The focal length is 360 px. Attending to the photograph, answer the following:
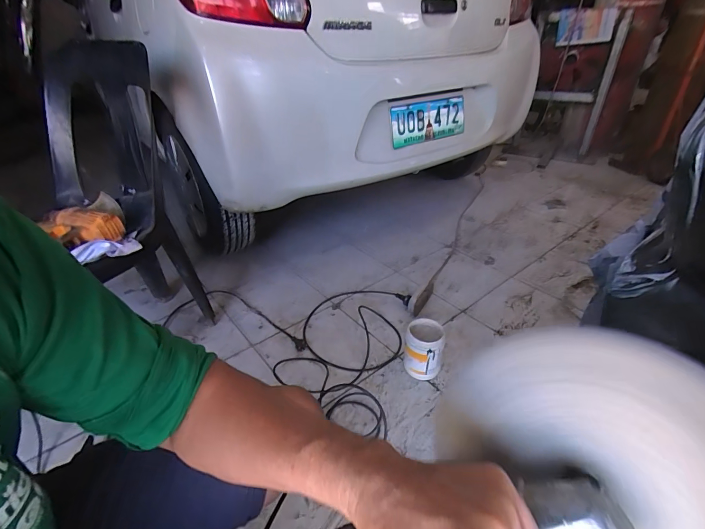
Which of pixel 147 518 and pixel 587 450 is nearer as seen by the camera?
pixel 587 450

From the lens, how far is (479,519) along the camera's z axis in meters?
0.197

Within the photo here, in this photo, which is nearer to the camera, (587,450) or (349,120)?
(587,450)

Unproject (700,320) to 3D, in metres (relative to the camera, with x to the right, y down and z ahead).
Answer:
(0.335, 0.054, 0.347)

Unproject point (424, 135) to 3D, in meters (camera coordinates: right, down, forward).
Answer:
(0.264, -0.475, 1.325)

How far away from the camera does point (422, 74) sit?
1.187m

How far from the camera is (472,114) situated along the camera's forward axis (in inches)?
54.92

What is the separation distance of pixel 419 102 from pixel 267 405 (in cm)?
117.8

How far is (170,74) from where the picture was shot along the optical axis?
102.0cm

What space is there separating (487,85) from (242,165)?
926mm

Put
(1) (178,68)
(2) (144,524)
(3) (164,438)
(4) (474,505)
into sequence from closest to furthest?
1. (4) (474,505)
2. (3) (164,438)
3. (2) (144,524)
4. (1) (178,68)

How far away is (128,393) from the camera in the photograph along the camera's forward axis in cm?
28.7

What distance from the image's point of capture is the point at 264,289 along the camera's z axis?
3.992 feet

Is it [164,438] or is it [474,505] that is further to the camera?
[164,438]

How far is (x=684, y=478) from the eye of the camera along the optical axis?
250 millimetres

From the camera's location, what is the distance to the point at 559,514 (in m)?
0.243

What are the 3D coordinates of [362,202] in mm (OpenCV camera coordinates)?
(47, -282, 1645)

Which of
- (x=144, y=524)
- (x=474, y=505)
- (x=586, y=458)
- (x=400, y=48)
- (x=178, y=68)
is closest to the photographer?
(x=474, y=505)

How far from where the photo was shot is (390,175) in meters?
1.281

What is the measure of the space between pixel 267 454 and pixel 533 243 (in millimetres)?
1496

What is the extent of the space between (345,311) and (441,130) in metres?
0.772

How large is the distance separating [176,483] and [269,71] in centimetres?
91.2

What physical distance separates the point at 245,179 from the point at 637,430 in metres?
1.099
